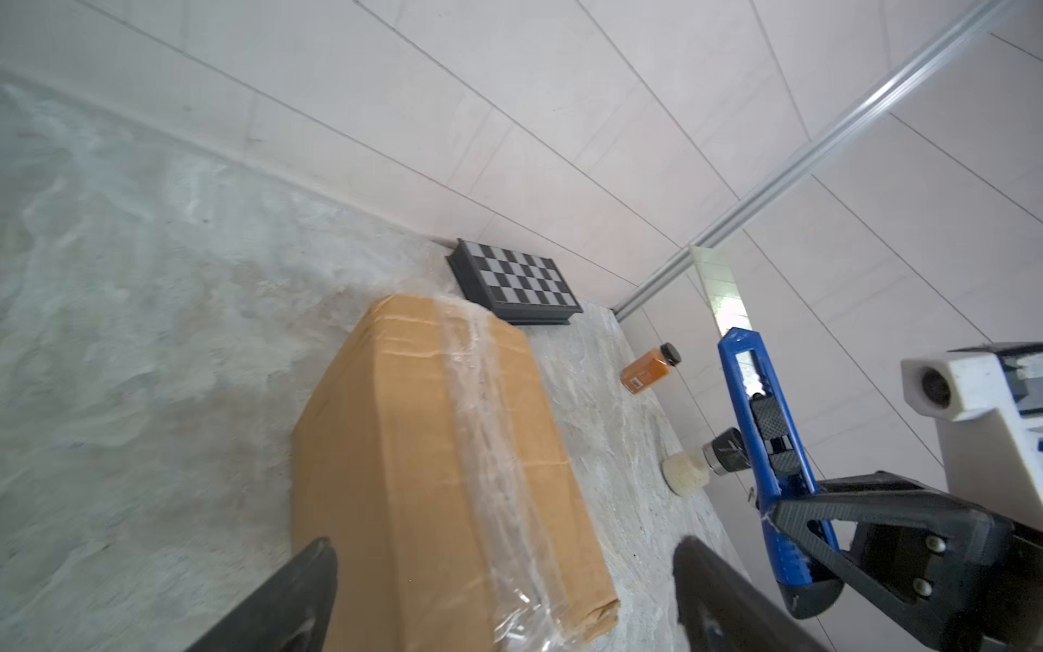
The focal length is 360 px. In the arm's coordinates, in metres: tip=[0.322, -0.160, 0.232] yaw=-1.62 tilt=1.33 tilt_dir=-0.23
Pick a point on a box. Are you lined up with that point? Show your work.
Box: pixel (389, 476)
Going straight down, the gripper lands at: (381, 621)
Offset right in the image ~ -0.012 m (as if seen from straight overhead; perspective puts the point's pixel right of the landing spot)
Offset up in the image ~ 0.046 m
Image right, in the arm's axes = (cos(yaw), sin(yaw)) = (cos(-1.62), sin(-1.62)) = (-0.049, -0.999)
Image up, in the arm's axes = (-sin(yaw), cos(yaw)) = (0.999, -0.049)
Move = offset right * image right + offset up * image up = -0.012 * (-0.049, -0.999) + 0.046 * (0.999, -0.049) = (0.047, 0.010) m
New position = tip + move = (0.322, -0.160) + (0.047, 0.010) = (0.369, -0.150) m
Distance to move = sqrt(0.047**2 + 0.010**2) = 0.048 m
Lined up (within 0.02 m)? 0.048 >= 0.02, so no
